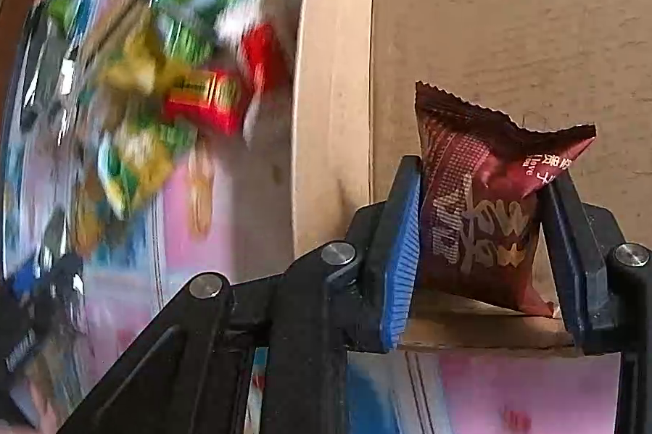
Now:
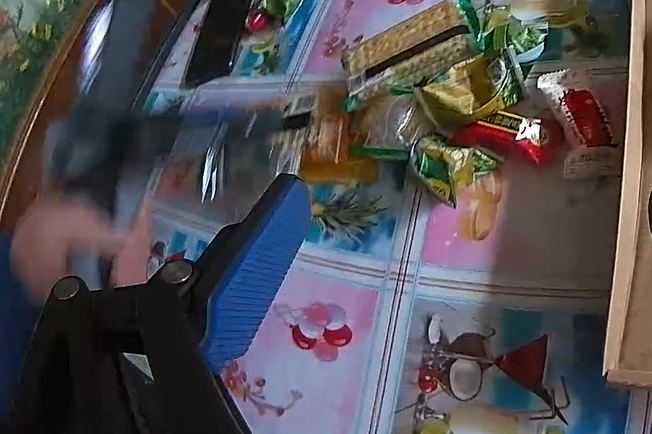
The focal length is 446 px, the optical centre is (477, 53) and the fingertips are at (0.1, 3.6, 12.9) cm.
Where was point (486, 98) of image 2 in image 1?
[162, 66]
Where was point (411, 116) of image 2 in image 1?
[111, 107]
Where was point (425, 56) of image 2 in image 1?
[118, 35]
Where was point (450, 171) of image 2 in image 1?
[126, 169]
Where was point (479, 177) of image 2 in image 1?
[186, 159]
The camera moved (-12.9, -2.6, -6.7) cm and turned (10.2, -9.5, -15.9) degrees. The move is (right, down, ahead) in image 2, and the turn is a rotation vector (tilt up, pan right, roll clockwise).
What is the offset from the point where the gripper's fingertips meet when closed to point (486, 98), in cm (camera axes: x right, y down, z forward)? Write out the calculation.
In image 1: (162, 66)
Lens distortion: too large to triangulate
Estimated depth ≈ 26.8 cm
Right of the camera = (x - centre x) · depth / focal length = (486 - 477) · 26.8 / 446 = 0.5 cm
Down from the camera = (y - centre y) · depth / focal length = (98 - 53) · 26.8 / 446 = 2.7 cm
From the fingertips = (right, down, depth) - fingertips = (0.5, 2.7, 26.8) - (0.1, 3.6, 12.9) = (0.4, -0.9, 13.9) cm
Would the fingertips close on that exact spot? no
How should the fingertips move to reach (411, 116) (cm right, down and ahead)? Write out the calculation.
In image 1: (111, 107)
Lens distortion: too large to triangulate
Estimated depth ≈ 26.8 cm
Right of the camera = (x - centre x) · depth / focal length = (411 - 477) · 26.8 / 446 = -4.0 cm
Down from the camera = (y - centre y) · depth / focal length = (116 - 53) · 26.8 / 446 = 3.8 cm
From the fingertips = (right, down, depth) - fingertips = (-4.0, 3.8, 26.8) - (0.1, 3.6, 12.9) = (-4.1, 0.2, 13.9) cm
Would the fingertips close on that exact spot? no
